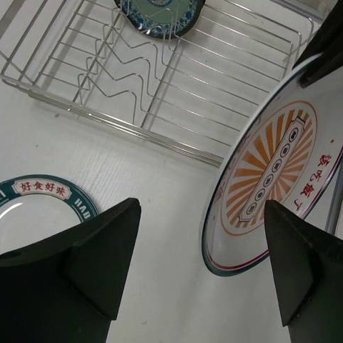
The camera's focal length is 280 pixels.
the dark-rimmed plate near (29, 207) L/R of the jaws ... left
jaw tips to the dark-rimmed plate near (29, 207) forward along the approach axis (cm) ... 13
